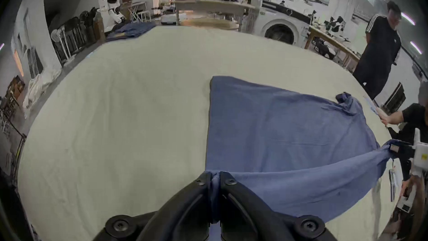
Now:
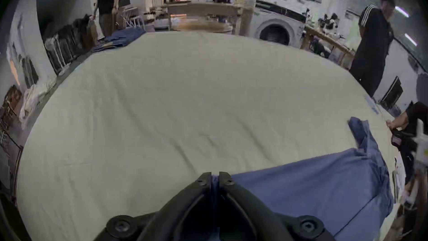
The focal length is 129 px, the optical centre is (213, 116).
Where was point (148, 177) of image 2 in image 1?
[161, 148]
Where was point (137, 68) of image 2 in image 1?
[149, 58]
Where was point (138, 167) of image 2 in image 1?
[151, 139]
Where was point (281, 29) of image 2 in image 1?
[286, 29]
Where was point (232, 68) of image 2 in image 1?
[238, 62]
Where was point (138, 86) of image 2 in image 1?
[152, 72]
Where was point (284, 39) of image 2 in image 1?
[289, 39]
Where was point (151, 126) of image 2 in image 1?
[164, 105]
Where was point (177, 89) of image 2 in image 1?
[188, 77]
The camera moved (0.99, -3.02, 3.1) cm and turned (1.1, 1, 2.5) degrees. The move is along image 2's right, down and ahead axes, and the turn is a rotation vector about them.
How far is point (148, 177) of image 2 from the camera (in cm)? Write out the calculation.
In image 1: (161, 148)
Lens distortion: too large to triangulate
Depth ≈ 16.2 cm
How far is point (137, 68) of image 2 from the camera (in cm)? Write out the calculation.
In image 1: (149, 58)
Lens distortion: too large to triangulate
Depth ≈ 34.3 cm
